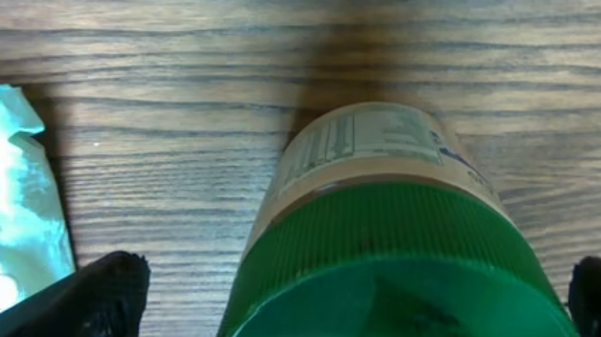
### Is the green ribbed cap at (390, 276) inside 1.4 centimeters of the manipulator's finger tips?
No

